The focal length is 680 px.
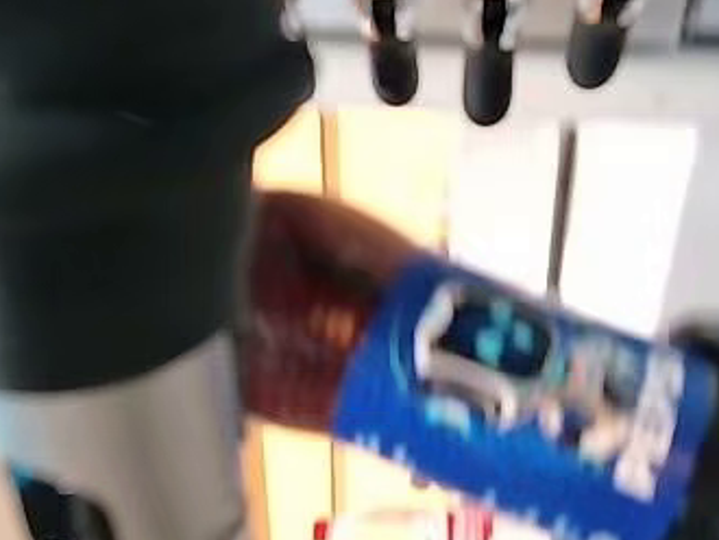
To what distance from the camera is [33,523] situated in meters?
0.100

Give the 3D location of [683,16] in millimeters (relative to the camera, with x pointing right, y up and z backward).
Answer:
(162, 127, -337)

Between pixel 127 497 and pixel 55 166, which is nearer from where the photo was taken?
pixel 55 166

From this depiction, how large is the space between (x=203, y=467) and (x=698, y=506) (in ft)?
0.357

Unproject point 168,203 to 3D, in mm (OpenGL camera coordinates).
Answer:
(-17, 6, -62)

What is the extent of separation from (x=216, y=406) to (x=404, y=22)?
112mm

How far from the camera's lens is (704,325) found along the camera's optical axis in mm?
175

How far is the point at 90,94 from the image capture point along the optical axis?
0.053 m

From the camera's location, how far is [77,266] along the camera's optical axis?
0.063 meters

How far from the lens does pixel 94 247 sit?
2.46 inches

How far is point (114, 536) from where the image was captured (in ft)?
0.324

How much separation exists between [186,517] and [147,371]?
36 millimetres

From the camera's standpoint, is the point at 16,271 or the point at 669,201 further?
the point at 669,201

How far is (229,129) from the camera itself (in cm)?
6.2

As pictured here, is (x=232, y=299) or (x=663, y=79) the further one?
(x=663, y=79)

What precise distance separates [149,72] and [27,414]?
42mm

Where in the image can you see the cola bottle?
(537,408)

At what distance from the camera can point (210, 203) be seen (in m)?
0.066
